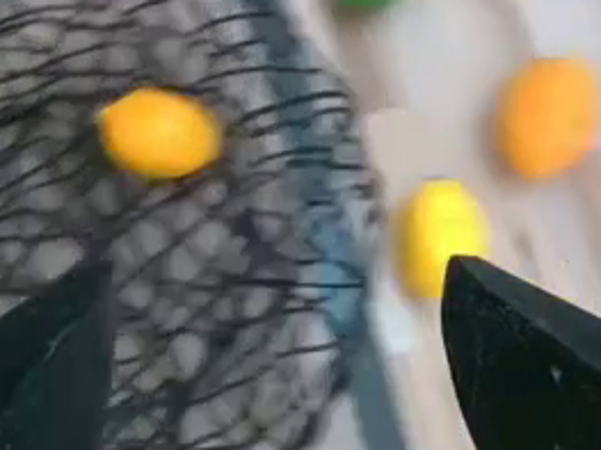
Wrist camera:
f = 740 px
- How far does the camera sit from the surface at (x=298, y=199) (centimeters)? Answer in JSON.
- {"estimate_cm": 47.0}
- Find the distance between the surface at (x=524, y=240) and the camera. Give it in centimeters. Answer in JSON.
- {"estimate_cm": 48.4}
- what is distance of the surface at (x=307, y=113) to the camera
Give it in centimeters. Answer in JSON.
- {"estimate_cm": 48.2}
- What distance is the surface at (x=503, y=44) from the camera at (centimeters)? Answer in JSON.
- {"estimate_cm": 50.9}
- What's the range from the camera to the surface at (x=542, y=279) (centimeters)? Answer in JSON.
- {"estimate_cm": 48.1}
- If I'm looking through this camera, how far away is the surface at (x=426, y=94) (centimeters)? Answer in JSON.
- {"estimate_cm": 49.5}
